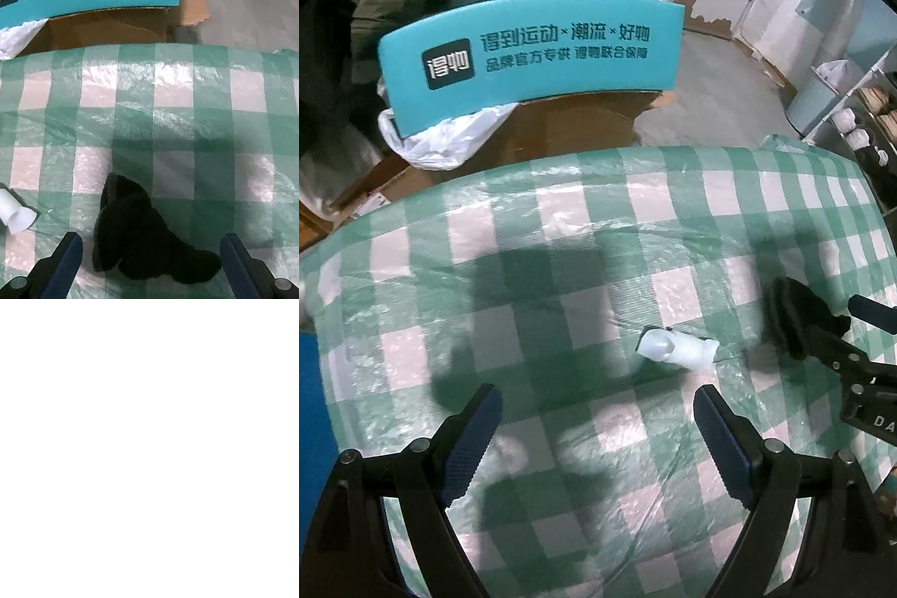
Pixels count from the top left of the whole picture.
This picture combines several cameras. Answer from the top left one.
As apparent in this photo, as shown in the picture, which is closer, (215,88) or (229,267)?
(229,267)

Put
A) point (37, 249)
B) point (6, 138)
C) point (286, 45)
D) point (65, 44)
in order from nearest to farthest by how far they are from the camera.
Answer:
point (37, 249) → point (6, 138) → point (65, 44) → point (286, 45)

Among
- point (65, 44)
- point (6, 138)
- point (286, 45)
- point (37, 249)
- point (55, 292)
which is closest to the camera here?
point (55, 292)

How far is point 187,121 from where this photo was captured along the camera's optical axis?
17.3 cm

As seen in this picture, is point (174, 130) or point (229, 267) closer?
point (229, 267)

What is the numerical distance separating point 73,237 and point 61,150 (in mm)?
90

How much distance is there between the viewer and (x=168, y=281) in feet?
0.47

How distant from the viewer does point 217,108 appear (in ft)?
0.56

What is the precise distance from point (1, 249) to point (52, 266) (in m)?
0.12

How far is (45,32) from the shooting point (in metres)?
0.34

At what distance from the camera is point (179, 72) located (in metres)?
0.18

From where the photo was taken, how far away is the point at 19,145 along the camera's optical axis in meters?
0.18

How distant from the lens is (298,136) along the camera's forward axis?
16.0 centimetres

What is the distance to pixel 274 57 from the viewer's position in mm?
174

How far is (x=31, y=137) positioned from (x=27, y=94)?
0.04 meters

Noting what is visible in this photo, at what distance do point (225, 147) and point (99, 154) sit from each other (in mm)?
94

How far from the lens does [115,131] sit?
0.578 feet

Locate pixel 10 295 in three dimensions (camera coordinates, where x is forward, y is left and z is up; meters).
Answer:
(0.059, 0.050, -0.050)

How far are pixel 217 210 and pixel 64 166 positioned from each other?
0.390 feet

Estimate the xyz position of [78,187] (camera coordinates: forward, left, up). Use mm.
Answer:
(168, 53, -28)

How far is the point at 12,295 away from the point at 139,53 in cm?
18.2

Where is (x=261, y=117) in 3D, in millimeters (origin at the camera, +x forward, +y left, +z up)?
(167, -87, 27)

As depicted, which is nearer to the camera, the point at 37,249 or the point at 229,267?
the point at 229,267
